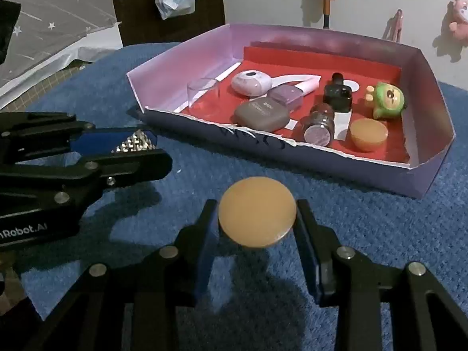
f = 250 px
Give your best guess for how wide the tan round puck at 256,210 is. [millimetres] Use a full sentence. The tan round puck at 256,210 measures 36 mm across.
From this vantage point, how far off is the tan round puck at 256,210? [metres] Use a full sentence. In camera coordinates, the tan round puck at 256,210 has a depth of 0.112 m.
